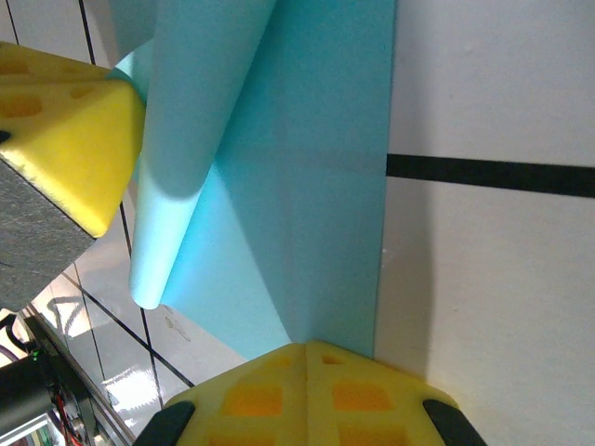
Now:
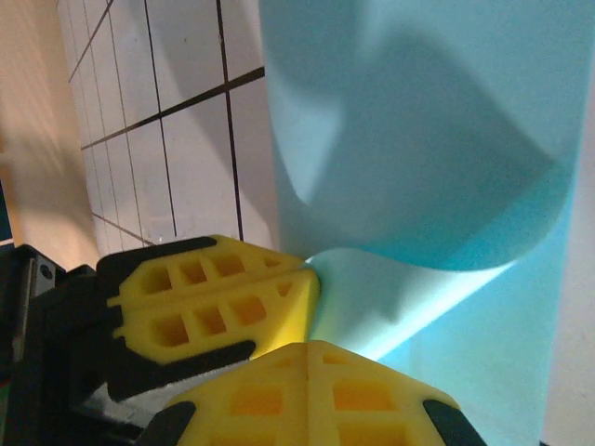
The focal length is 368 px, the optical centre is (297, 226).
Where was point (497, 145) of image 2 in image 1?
out of view
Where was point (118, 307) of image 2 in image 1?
out of view
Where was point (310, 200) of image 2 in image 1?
out of view
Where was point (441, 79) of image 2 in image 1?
out of view
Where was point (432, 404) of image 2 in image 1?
on the gripper
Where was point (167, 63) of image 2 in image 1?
out of view
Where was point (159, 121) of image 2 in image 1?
out of view
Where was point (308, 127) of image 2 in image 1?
out of view
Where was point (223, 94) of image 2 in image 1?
out of view
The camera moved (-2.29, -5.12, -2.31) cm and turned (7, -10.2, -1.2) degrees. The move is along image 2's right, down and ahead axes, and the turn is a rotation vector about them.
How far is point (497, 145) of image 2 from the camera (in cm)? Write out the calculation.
Match in image 1: out of view, so can't triangulate
Depth ≈ 7.7 cm
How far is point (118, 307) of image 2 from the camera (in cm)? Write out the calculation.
Match in image 1: out of view, so can't triangulate
Depth ≈ 11.0 cm
